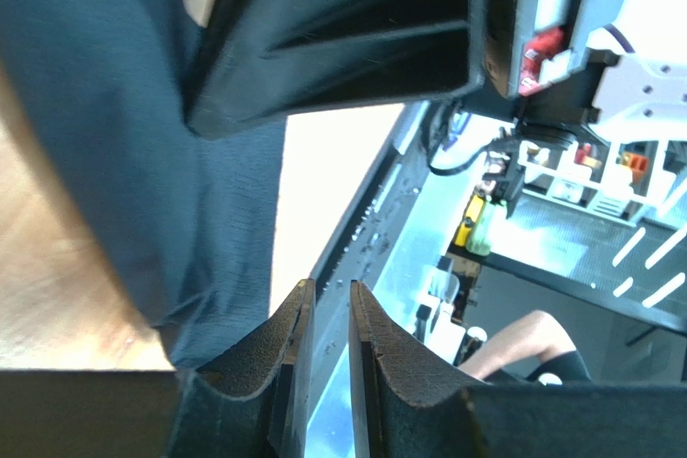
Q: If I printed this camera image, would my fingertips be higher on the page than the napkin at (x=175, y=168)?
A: no
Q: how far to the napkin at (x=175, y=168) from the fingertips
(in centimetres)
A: 6.2 centimetres
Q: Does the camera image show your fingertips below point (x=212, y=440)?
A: no
